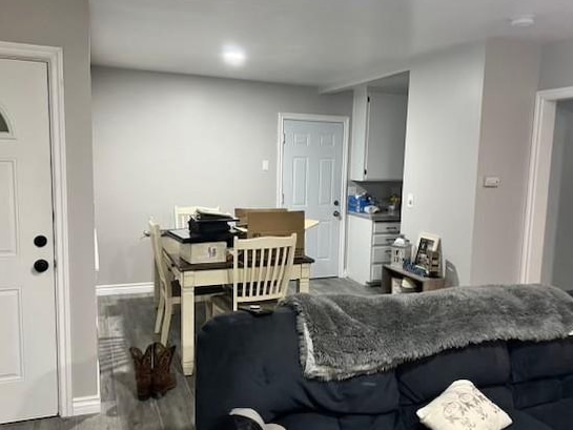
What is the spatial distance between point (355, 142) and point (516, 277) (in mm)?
2628

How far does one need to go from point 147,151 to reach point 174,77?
824 mm

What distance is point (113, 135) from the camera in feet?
16.1

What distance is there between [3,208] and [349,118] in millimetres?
4130

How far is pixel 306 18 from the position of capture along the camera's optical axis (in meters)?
2.52

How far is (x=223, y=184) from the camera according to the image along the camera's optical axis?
17.6 feet

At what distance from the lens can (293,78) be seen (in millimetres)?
5102

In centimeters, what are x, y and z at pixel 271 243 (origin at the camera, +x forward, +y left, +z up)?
(318, 10, -19)

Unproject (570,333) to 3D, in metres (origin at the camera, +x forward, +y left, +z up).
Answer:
(2.18, -1.31, -0.55)

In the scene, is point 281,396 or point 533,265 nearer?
point 281,396

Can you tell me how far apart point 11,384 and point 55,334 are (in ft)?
1.08

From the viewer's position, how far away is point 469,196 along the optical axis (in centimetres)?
347

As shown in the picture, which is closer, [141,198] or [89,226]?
[89,226]

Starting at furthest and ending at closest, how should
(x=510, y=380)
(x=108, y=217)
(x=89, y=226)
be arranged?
(x=108, y=217) → (x=89, y=226) → (x=510, y=380)

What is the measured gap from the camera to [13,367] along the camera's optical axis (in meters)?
2.60

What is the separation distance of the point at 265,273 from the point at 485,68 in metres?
2.08

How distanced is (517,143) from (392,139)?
215 cm

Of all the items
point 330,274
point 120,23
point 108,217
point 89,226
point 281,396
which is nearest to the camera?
point 281,396

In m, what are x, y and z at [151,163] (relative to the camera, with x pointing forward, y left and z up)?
(5.06, 1.40, 0.54)

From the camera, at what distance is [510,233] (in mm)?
3579

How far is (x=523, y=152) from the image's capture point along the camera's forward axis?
11.6 ft

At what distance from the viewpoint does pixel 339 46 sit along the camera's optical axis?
3.57m
